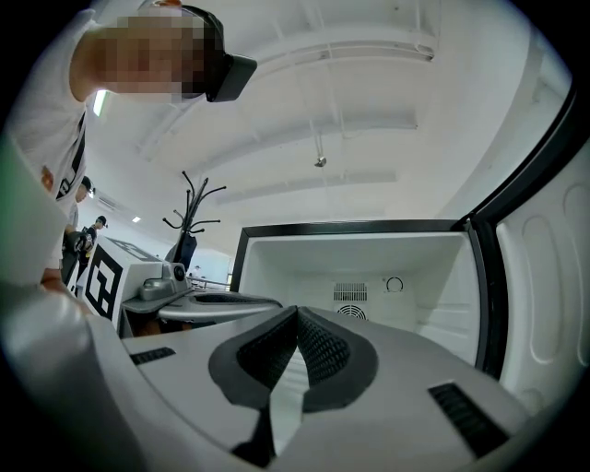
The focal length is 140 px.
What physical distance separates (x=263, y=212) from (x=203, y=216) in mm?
2773

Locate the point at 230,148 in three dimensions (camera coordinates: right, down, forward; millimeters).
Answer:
(-1682, -2228, 3075)

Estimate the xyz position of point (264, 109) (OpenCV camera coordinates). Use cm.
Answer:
(-64.4, -254.1, 220.9)

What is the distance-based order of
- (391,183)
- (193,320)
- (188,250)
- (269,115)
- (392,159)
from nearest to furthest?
(193,320)
(188,250)
(269,115)
(392,159)
(391,183)

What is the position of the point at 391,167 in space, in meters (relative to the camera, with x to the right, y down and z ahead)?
(2.570, -1.827, 3.113)

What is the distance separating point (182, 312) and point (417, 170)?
4714 millimetres

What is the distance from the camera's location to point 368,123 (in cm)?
219.6

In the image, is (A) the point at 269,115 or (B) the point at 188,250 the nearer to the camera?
(B) the point at 188,250

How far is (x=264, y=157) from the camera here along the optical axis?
10.731 feet

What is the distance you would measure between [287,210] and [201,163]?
3.32 metres

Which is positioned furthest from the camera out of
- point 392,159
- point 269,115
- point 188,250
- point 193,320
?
point 392,159

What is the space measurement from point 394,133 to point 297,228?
361.4 cm

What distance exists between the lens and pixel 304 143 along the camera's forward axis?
9.436ft

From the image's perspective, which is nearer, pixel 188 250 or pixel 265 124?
pixel 188 250

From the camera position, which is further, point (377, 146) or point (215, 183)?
point (215, 183)

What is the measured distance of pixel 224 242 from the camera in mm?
6712

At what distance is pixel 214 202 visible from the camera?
16.033 ft

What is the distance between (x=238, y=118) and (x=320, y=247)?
3536mm

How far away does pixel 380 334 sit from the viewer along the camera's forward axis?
60 mm

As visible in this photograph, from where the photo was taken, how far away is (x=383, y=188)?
12.337 ft

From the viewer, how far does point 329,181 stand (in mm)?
3891

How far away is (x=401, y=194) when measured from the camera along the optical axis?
370.8cm

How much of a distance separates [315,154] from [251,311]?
12.175 ft
